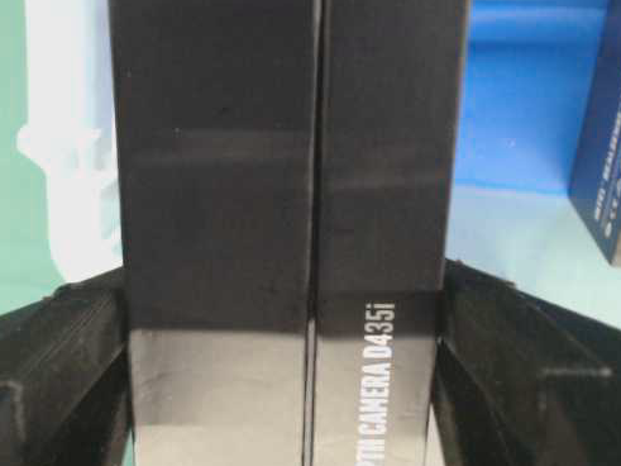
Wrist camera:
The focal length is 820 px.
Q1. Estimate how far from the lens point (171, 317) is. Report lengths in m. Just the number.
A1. 0.131

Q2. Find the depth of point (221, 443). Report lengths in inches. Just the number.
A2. 5.6

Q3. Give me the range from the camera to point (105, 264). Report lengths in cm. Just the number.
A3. 30.3

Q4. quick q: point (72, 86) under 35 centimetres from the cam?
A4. yes

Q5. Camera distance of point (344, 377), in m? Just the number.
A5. 0.134

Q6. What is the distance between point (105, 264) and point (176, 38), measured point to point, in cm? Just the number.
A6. 20.2

